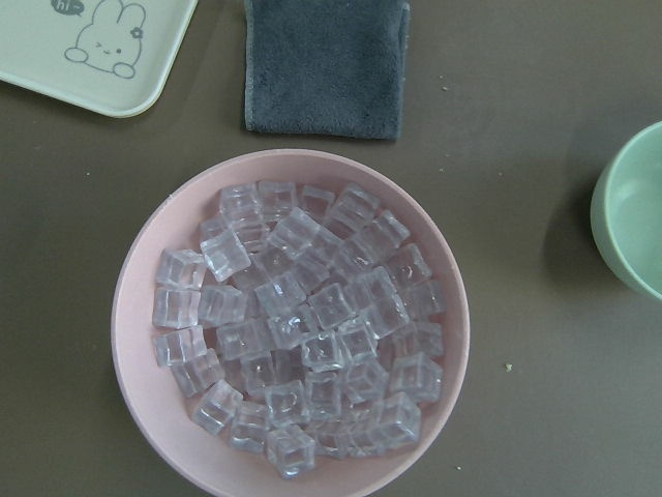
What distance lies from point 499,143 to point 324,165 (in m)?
0.165

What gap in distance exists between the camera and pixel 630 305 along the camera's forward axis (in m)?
0.366

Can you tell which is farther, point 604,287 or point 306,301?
point 604,287

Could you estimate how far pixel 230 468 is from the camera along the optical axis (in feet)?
0.930

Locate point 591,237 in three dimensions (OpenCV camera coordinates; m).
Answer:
(0.202, -0.007, 0.373)

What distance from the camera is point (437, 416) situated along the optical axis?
26.9cm

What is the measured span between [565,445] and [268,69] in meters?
0.363

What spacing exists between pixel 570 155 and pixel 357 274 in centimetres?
20.8

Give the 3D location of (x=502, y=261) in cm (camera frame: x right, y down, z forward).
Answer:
(13.1, 1.1, 37.0)

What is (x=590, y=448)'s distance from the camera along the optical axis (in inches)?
13.87

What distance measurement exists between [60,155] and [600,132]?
431mm

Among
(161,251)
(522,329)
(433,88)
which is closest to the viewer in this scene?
(161,251)

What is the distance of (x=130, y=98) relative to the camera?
382 millimetres

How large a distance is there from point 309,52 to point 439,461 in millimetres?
327

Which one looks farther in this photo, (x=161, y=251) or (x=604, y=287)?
(x=604, y=287)

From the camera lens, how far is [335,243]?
0.311 meters

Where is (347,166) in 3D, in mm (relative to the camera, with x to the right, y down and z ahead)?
(9, -49, 292)

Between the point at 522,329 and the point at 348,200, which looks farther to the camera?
the point at 522,329

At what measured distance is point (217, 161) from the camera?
14.89 inches

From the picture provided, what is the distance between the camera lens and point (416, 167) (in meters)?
0.379

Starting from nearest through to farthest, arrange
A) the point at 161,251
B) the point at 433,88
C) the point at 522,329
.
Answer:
the point at 161,251
the point at 522,329
the point at 433,88

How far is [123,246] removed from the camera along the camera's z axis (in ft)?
1.210

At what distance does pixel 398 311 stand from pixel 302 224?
83 millimetres
